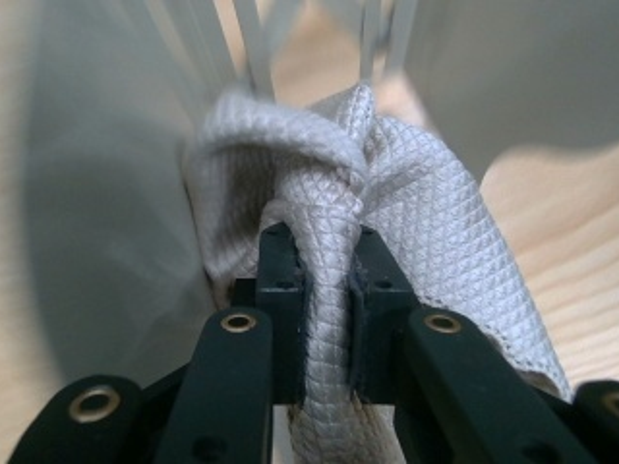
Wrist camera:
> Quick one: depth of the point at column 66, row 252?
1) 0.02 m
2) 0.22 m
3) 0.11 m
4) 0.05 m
2) 0.22 m
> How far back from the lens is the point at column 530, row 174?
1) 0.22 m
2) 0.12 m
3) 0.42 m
1) 0.22 m
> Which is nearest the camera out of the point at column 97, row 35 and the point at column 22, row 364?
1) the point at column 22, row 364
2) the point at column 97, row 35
1) the point at column 22, row 364
